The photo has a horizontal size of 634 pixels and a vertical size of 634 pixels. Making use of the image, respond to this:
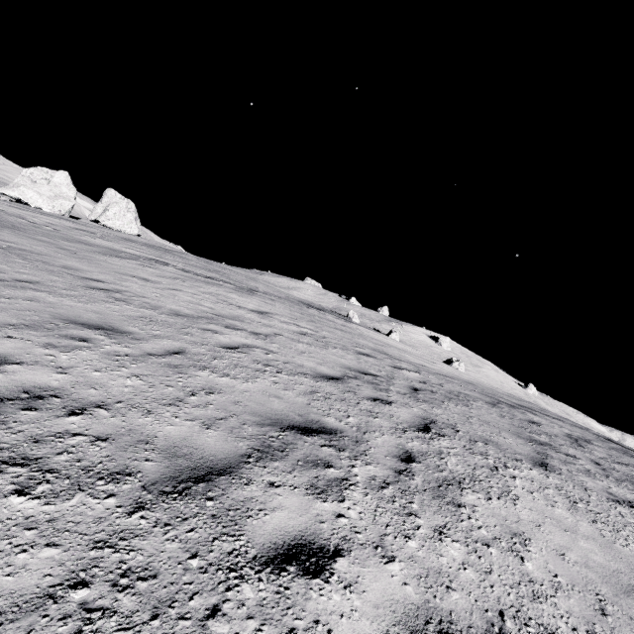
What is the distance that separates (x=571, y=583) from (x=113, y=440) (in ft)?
15.0

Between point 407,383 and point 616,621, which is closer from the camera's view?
point 616,621

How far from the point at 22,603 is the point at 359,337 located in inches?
533

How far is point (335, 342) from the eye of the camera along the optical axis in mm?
11125

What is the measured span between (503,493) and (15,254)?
1251cm

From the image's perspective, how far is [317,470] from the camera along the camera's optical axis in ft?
11.6

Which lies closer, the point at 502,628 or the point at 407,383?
the point at 502,628

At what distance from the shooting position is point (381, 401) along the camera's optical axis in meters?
6.36

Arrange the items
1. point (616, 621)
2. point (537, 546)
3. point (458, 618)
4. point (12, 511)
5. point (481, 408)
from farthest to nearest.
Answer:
1. point (481, 408)
2. point (537, 546)
3. point (616, 621)
4. point (458, 618)
5. point (12, 511)

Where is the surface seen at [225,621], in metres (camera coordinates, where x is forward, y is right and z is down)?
(1.88, -0.54, 1.81)

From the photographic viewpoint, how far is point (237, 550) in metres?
2.34

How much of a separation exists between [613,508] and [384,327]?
68092 mm

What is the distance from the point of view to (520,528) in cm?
360

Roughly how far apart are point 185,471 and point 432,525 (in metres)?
2.50

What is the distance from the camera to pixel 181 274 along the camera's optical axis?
47.3ft

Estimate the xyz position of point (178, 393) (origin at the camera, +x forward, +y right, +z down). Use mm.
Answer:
(4254, -1854, 1030)

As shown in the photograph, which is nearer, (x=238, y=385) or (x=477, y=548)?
(x=477, y=548)

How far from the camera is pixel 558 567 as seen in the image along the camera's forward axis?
3.18 metres

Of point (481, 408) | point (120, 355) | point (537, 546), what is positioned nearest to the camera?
point (537, 546)

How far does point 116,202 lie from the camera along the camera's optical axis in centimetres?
5000

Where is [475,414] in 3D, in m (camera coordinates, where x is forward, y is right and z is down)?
(7.65, 3.81, 2.35)

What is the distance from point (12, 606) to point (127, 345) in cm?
402

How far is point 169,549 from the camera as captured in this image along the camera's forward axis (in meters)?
2.20
